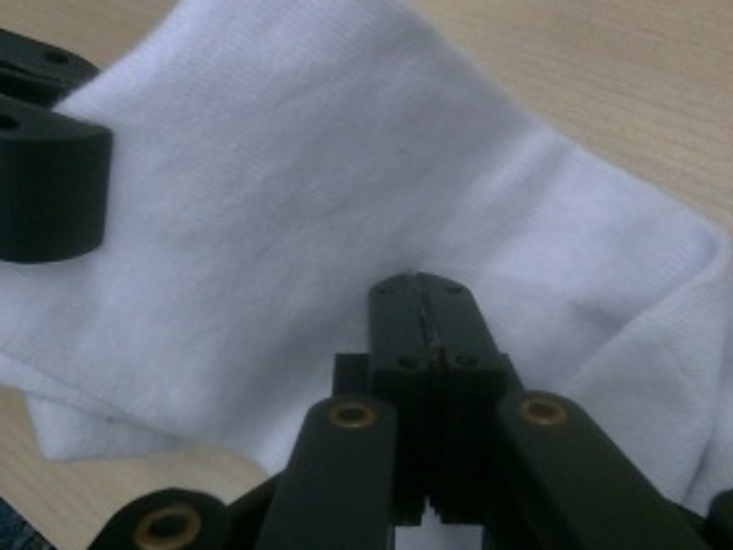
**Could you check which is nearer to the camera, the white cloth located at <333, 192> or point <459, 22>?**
The white cloth located at <333, 192>

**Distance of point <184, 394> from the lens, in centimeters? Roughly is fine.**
~11 centimeters

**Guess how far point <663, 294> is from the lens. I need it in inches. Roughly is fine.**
~4 inches

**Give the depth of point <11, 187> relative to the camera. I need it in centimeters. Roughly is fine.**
~7 centimeters

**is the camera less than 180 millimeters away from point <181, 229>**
Yes

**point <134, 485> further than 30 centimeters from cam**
No

